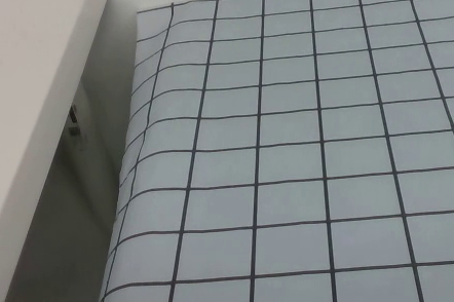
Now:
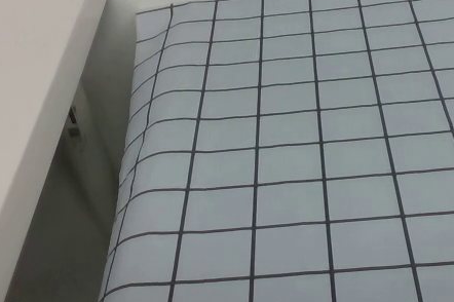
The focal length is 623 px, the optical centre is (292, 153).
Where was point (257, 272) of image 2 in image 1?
[257, 272]
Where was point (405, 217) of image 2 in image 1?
[406, 216]
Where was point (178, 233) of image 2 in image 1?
[178, 233]
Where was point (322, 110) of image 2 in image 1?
[322, 109]
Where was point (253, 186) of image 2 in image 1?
[253, 185]
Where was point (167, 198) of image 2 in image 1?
[168, 198]
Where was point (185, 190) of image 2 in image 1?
[185, 189]
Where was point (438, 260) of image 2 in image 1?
[439, 259]
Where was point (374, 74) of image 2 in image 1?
[375, 73]
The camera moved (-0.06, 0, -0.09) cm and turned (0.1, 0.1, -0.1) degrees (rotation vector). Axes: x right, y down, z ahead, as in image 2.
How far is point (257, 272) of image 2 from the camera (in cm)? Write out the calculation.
Same point in image 1: (257, 272)
Lens distortion: small
Corrected for the turn = (257, 272) rotated by (-0.1, -0.1, 0.1) degrees = (256, 273)
Shift in x = 256 − 257 = -1 px, too small to triangulate
Estimated depth ≈ 42.9 cm
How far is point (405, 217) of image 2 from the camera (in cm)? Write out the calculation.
Same point in image 1: (406, 216)
Lens distortion: small
Corrected for the turn = (406, 216) rotated by (-0.1, -0.1, 0.1) degrees = (405, 217)
Shift in x = 405 − 405 = 0 px, too small to triangulate
Estimated depth ≈ 45.4 cm
